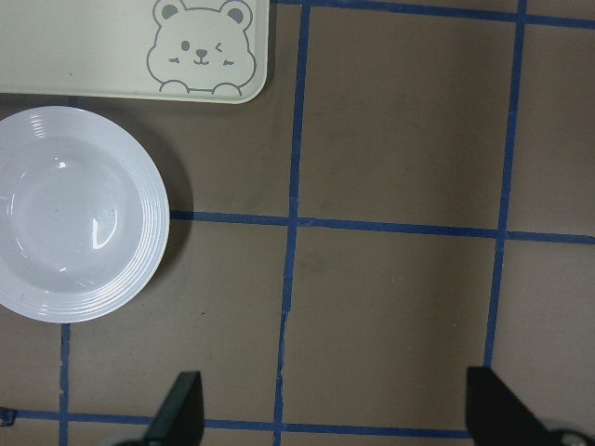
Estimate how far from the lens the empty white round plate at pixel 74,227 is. The depth is 47.0 cm.
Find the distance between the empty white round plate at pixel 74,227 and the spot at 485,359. Close to 49.1 cm.
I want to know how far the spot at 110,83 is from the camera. Around 46.3 cm.
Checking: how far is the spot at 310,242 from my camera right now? Somewhere near 48.6 cm.
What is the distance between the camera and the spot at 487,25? Approximately 47.3 cm.
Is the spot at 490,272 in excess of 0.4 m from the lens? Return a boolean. true
